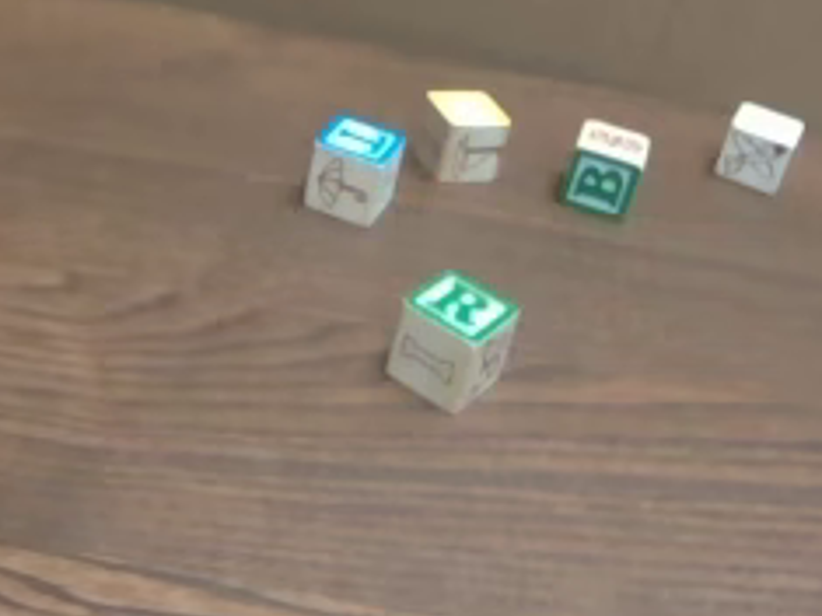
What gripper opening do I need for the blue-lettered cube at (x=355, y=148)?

35 mm

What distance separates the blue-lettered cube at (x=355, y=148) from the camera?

450 mm

